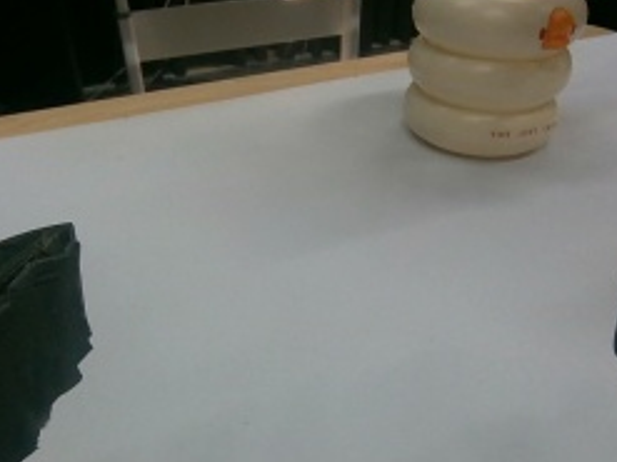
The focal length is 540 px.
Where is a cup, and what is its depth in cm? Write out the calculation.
Position in the image: (488, 61)
Endpoints: (412, 43), (563, 86)
Size in the image = sqrt((563 - 412)**2 + (86 - 43)**2) = 157 px
True size ~ 9.6 cm
Depth = focal length * true size / size in the image = 540 * 9.6 / 157 = 33.0 cm
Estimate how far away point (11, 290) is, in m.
0.069
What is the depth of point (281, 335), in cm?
22.7
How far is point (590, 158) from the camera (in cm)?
35.1
